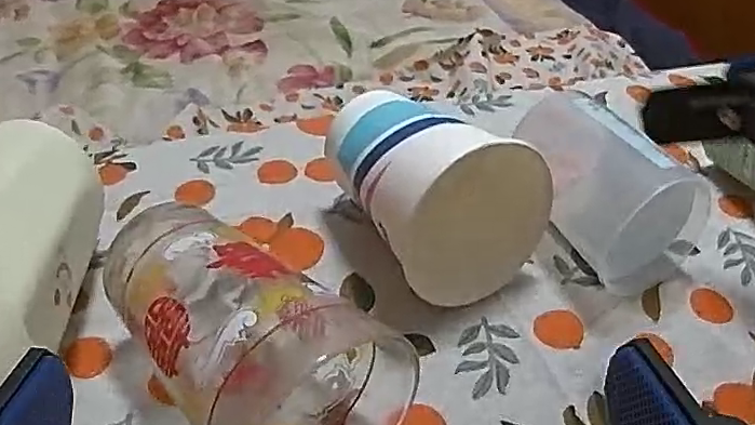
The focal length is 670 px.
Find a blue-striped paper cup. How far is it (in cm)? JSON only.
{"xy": [458, 201], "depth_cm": 23.3}
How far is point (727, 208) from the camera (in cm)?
29.9
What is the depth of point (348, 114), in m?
0.294
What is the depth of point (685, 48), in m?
1.055
